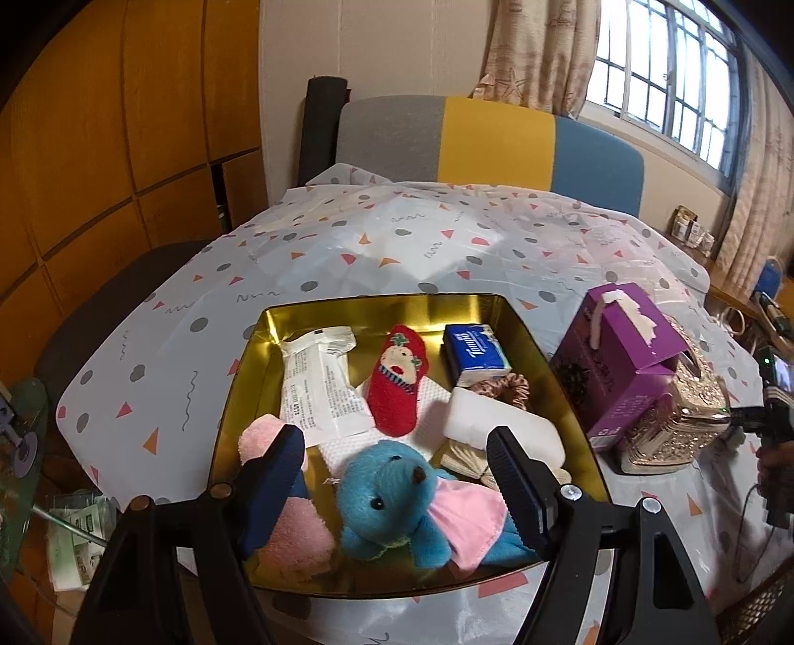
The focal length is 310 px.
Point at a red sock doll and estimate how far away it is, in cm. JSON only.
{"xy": [400, 380], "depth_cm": 25.9}
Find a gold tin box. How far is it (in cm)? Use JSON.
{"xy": [496, 310], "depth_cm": 34.6}
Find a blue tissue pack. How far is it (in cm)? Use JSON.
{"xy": [474, 353], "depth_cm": 29.4}
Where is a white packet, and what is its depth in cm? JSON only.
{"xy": [318, 382], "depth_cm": 26.2}
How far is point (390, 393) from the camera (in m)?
0.251
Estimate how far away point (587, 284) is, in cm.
49.9
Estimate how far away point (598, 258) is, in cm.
56.4
